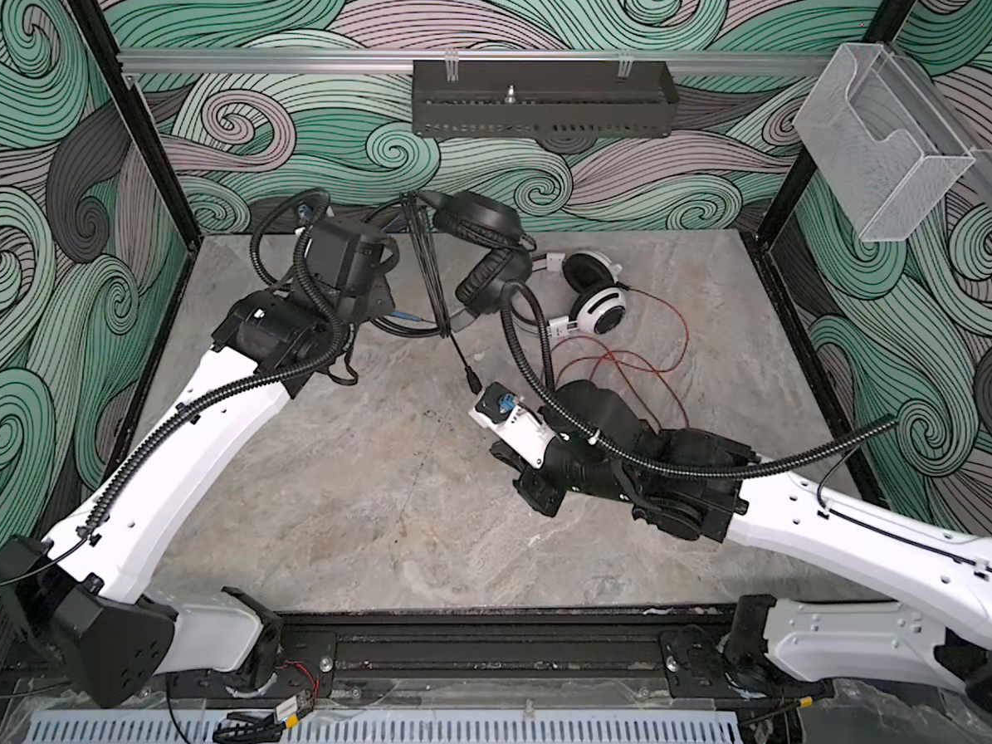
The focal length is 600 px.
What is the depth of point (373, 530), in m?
0.863
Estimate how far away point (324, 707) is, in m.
0.717
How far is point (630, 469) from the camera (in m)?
0.521
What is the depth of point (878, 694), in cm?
72.1
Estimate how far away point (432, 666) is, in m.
0.760
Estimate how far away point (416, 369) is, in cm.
104.2
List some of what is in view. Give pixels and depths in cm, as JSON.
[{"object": "black base rail", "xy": [701, 643], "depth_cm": 76.2}, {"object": "white slotted cable duct", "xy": [110, 735], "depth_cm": 70.2}]
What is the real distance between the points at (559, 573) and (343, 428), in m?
0.389
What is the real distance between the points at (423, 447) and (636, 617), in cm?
37.6
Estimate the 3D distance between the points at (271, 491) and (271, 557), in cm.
9.7
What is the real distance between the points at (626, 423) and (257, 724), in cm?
59.8
